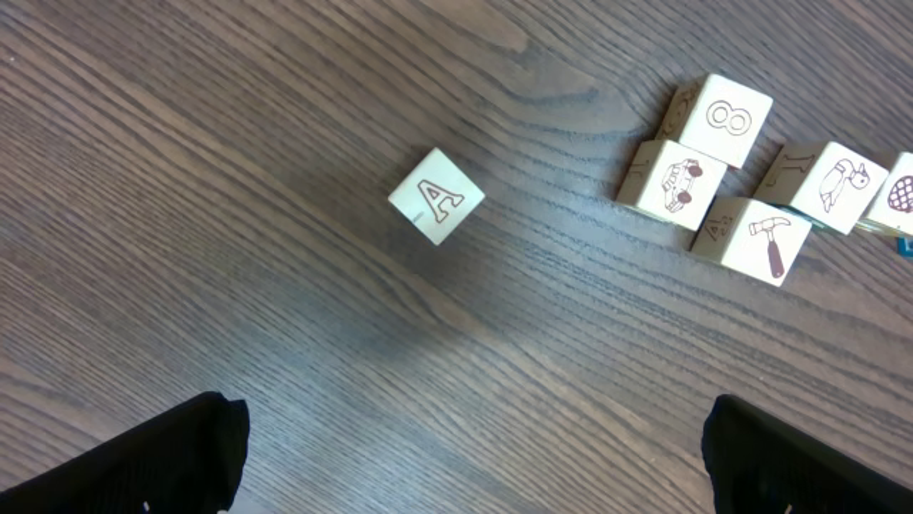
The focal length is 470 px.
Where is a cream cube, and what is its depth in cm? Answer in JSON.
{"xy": [822, 180], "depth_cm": 19.3}
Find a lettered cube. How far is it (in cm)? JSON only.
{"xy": [886, 220], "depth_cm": 19.6}
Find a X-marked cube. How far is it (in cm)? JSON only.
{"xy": [435, 197], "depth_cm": 19.4}
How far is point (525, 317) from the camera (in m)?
0.235
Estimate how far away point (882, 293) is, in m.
0.234
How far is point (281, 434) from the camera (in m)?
0.247
